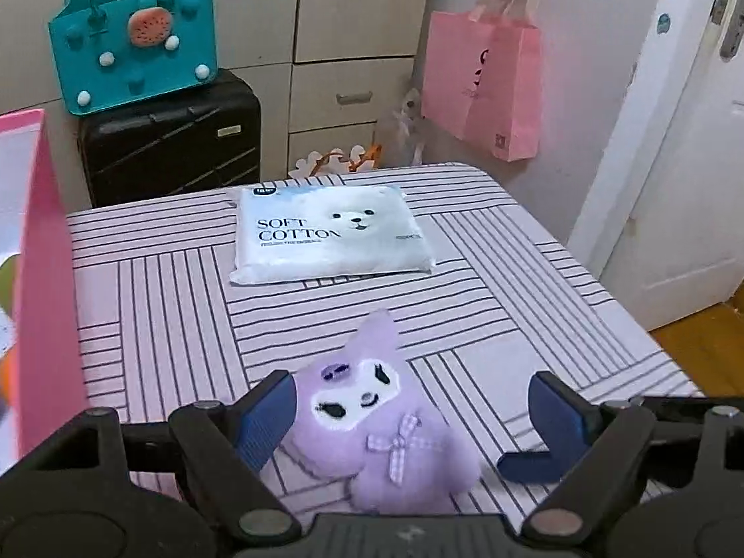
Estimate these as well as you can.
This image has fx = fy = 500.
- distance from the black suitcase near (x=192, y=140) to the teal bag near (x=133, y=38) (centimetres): 22.8
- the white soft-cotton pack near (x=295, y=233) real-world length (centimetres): 13.3
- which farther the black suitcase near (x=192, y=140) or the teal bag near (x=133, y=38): black suitcase
